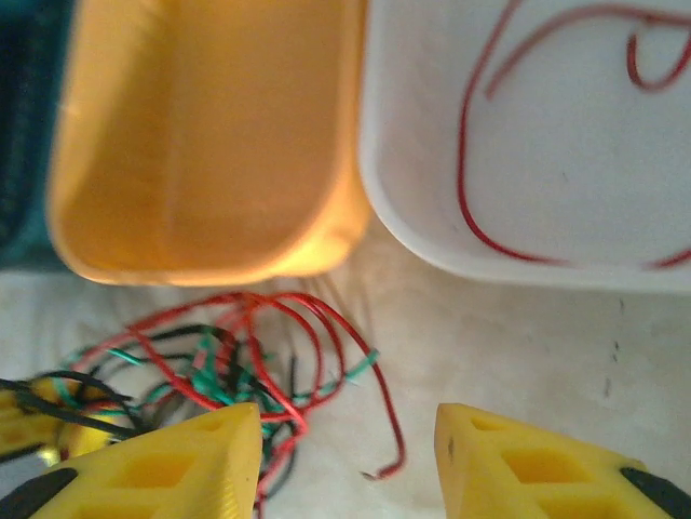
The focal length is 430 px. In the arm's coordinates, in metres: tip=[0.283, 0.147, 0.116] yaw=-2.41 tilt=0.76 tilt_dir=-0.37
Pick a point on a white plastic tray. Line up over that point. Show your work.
White plastic tray: at (579, 157)
Going straight down, the gripper lands at: (442, 388)
Error right in the image ≈ 0.064 m
Error up in the image ≈ 0.097 m
Image right, in the arm's axes = (cos(yaw), sin(yaw)) = (cos(-2.41), sin(-2.41)) = (-0.744, -0.668)
Image up, in the arm's axes = (-sin(yaw), cos(yaw)) = (0.668, -0.744)
Move = error right × image right + error up × image up = 0.064 × (-0.744, -0.668) + 0.097 × (0.668, -0.744) = (0.017, -0.115) m
Target = tip + move = (0.283, 0.147) + (0.017, -0.115) = (0.300, 0.032) m
Length of the move = √(0.017² + (-0.115)²) = 0.116 m
Already lined up (within 0.02 m)? 0.116 ≥ 0.02, so no
